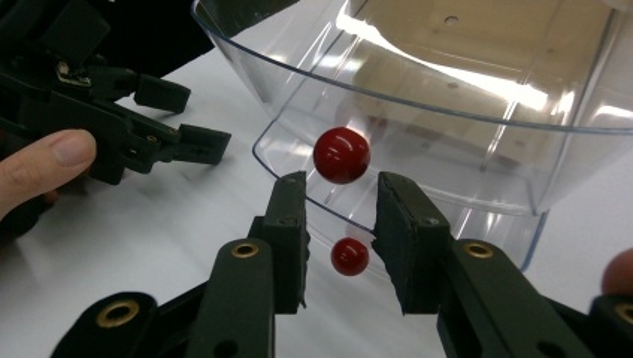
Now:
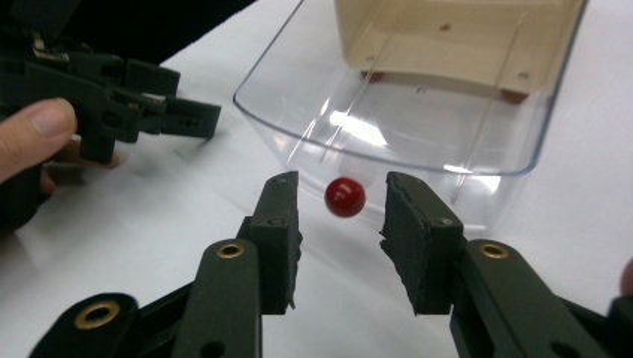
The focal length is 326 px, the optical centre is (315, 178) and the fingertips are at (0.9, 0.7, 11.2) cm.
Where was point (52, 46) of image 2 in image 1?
[75, 69]
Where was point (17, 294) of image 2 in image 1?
[17, 308]
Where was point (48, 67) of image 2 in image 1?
[73, 97]
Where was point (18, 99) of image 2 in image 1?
[40, 124]
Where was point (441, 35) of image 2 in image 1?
[448, 90]
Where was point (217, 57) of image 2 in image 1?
[225, 73]
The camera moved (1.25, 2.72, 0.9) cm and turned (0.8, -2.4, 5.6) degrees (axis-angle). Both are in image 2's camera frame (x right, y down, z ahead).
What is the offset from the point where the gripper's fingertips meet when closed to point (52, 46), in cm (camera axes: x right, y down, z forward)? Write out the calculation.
Match in image 1: (75, 69)
Lens distortion: small
Corrected for the turn = (75, 69) rotated by (-0.8, 2.4, -5.6) degrees = (87, 100)
Parallax in y = 100 - 46 = 54 px
Pixels from centre = 100 - 178 = -78 px
Depth = (focal length · move down - pixels from centre · move ahead) / parallax = (326 · 2.72 - (-78) · 0.9) / 54 = (886.72 - (-70.2)) / 54 = 956.92 / 54 = 17.7 cm
Right of the camera = (x - centre x) · depth / focal length = (52 - 315) · 17.7 / 326 = -14.3 cm
Down from the camera = (y - centre y) · depth / focal length = (46 - 178) · 17.7 / 326 = -7.2 cm
Offset = (right, down, depth) - fingertips = (-14.3, -7.2, 17.7) - (0.9, 0.7, 11.2) = (-15.2, -7.9, 6.5) cm
Between the fingers? no
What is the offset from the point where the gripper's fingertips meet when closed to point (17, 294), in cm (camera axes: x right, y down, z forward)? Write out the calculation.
Match in image 1: (17, 308)
Lens distortion: small
Corrected for the turn = (17, 308) rotated by (-0.8, 2.4, -5.6) degrees = (53, 336)
Parallax in y = 336 - 294 = 42 px
Pixels from centre = 336 - 178 = 158 px
Depth = (focal length · move down - pixels from centre · move ahead) / parallax = (326 · 2.72 - 158 · 0.9) / 42 = (886.72 - 142.2) / 42 = 744.52 / 42 = 17.7 cm
Right of the camera ≈ -16.4 cm
Down from the camera ≈ 6.4 cm
Offset = (right, down, depth) - fingertips = (-16.4, 6.4, 17.7) - (0.9, 0.7, 11.2) = (-17.3, 5.7, 6.5) cm
Between the fingers? no
